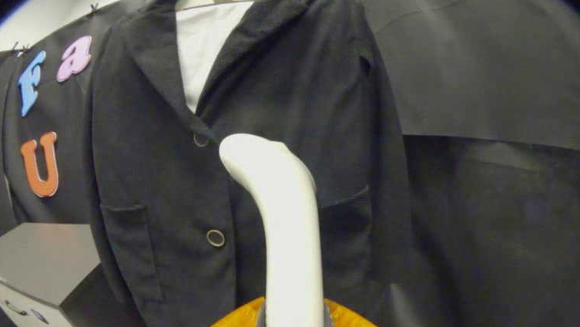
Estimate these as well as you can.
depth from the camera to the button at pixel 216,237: 26.5cm
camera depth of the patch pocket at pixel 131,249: 25.7cm
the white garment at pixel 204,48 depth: 27.4cm
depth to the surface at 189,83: 26.9cm
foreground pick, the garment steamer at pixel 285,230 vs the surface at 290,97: The garment steamer at pixel 285,230
